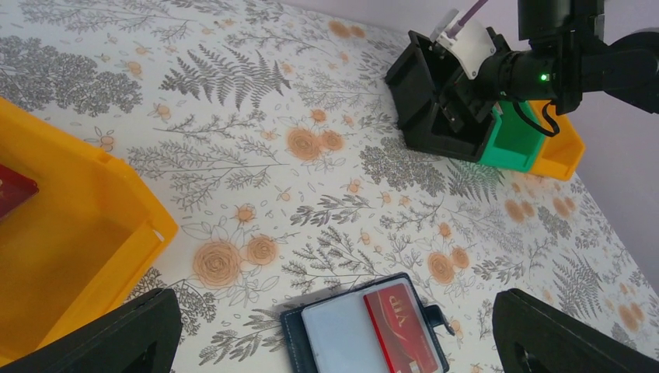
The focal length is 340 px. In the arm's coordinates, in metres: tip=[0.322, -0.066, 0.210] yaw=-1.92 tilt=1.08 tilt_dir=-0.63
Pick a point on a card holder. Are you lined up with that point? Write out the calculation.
Card holder: pixel (342, 332)
Spot straight below the gripper: (212, 367)
Error right in the picture ≈ 0.100 m
Error up in the picture ≈ 0.029 m
Picture right, in the arm's axes = (cos(yaw), sin(yaw)) = (cos(-1.92), sin(-1.92)) = (-0.342, -0.940)
Picture up, in the arm's axes = (-sin(yaw), cos(yaw)) = (0.940, -0.342)
Move = error right × picture right + error up × picture up = 0.100 × (-0.342, -0.940) + 0.029 × (0.940, -0.342) = (-0.007, -0.104) m
Target = tip + move = (0.322, -0.066) + (-0.007, -0.104) = (0.315, -0.170) m
Length of the move = √((-0.007)² + (-0.104)²) = 0.104 m
Lined up (within 0.02 m)? 0.104 ≥ 0.02, so no
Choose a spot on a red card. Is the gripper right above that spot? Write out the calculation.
Red card: pixel (400, 326)
Spot straight below the gripper: (212, 367)
Error right in the picture ≈ 0.168 m
Error up in the picture ≈ 0.040 m
Picture right, in the arm's axes = (cos(yaw), sin(yaw)) = (cos(-1.92), sin(-1.92)) = (-0.342, -0.940)
Picture up, in the arm's axes = (-sin(yaw), cos(yaw)) = (0.940, -0.342)
Move = error right × picture right + error up × picture up = 0.168 × (-0.342, -0.940) + 0.040 × (0.940, -0.342) = (-0.020, -0.172) m
Target = tip + move = (0.322, -0.066) + (-0.020, -0.172) = (0.302, -0.238) m
Length of the move = √((-0.020)² + (-0.172)²) = 0.173 m
Lined up (within 0.02 m)? 0.173 ≥ 0.02, so no
